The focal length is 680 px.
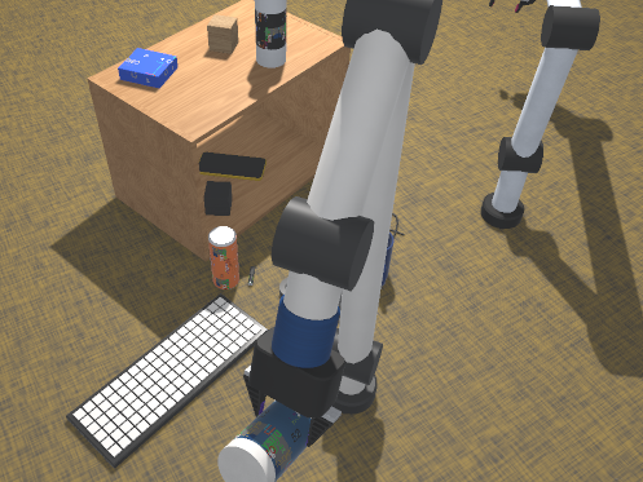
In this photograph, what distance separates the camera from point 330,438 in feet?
3.737

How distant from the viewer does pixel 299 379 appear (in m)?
0.684

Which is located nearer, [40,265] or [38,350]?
[38,350]

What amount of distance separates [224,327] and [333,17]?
4.002ft

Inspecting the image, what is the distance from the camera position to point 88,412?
3.718 feet

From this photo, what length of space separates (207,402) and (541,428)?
0.572 meters

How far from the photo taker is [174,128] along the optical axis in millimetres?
1188

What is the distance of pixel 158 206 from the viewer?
1392mm

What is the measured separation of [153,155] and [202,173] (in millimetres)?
276

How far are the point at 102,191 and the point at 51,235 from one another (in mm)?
161

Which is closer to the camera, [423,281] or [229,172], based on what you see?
[423,281]

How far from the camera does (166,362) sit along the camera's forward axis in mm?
1208

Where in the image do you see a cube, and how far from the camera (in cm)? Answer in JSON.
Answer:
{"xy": [217, 198], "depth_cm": 143.2}

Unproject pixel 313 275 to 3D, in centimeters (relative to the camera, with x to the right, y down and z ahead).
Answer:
(-0.7, 3.3, 63.6)

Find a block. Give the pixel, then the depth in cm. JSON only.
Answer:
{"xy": [223, 34], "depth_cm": 133.1}

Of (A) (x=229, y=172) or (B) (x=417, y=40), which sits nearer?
(B) (x=417, y=40)

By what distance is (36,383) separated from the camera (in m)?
1.183

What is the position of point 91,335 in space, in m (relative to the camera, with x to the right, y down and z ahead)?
(-0.430, 0.177, 1.257)

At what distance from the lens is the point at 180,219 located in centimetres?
135.9

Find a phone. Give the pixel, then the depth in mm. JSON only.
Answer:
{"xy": [232, 166], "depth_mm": 1571}

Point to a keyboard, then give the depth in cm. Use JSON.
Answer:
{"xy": [164, 379], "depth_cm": 118.1}
